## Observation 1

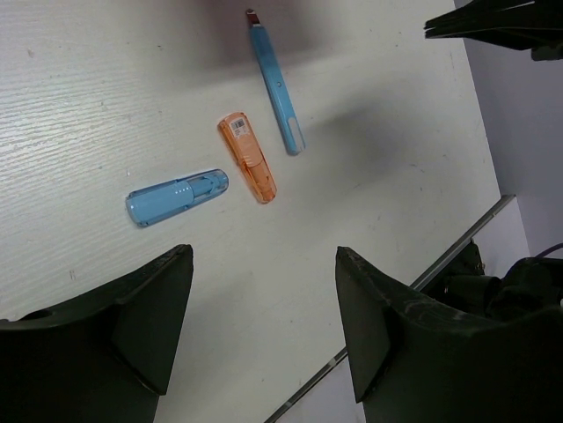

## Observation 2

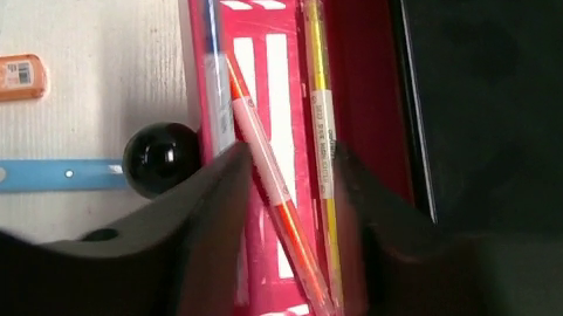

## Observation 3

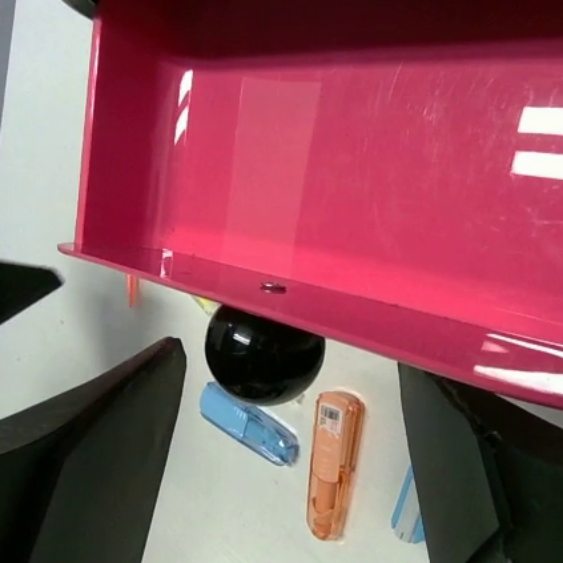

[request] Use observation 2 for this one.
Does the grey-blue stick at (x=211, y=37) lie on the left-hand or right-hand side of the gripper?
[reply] Pretty sure it's left.
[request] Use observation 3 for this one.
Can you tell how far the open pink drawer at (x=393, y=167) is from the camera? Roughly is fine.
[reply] The open pink drawer at (x=393, y=167) sits about 13 centimeters away.
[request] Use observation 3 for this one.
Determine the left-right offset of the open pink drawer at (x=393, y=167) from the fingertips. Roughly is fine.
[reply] I'd say 3 centimeters right.
